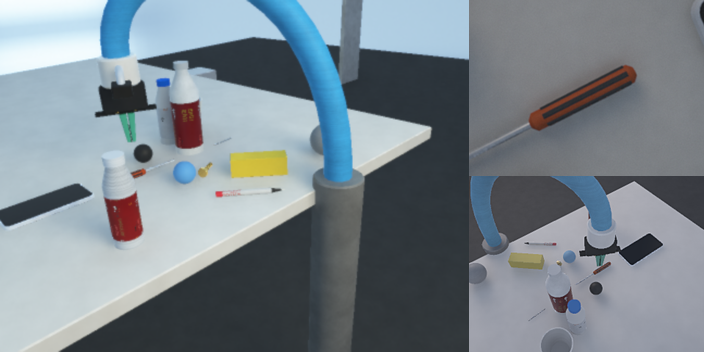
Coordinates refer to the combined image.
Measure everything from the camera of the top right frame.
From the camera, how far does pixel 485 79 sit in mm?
173

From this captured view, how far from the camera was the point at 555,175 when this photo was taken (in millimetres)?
193

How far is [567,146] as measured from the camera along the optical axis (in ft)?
0.62

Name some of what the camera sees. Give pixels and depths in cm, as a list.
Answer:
- screwdriver (556, 110): 16.9 cm

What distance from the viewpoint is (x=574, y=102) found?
0.17m

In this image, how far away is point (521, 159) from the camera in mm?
188

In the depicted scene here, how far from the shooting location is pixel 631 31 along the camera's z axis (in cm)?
17.5

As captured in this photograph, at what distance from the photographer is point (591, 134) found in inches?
7.43
